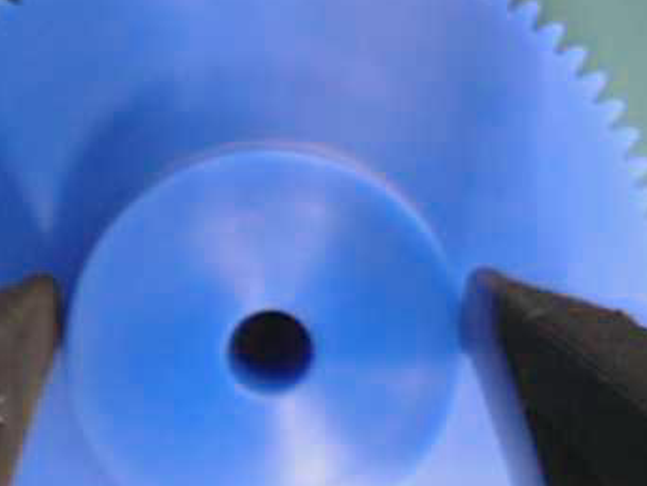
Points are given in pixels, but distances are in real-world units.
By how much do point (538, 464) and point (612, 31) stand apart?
0.257 feet

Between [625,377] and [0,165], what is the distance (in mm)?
88

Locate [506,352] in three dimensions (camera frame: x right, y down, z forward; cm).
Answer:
(2.3, 1.4, 15.0)

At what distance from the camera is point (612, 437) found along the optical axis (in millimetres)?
116

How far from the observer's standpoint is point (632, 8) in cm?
18.8

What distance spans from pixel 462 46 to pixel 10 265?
0.068m

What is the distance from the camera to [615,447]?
4.55 inches

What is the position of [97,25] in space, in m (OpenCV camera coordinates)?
(-0.030, -0.029, 0.160)

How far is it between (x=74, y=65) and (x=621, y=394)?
0.280 feet

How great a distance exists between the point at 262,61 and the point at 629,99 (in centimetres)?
6.4

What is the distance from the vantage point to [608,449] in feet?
0.385

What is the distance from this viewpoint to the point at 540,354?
0.137 m

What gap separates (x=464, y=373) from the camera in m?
0.165

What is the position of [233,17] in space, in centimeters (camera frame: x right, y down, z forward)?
(-1.2, -3.0, 16.0)

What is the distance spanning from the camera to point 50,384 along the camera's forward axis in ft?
0.532

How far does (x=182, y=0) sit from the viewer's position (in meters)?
0.160

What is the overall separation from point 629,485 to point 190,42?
0.082m

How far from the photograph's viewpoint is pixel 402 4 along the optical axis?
0.163 m
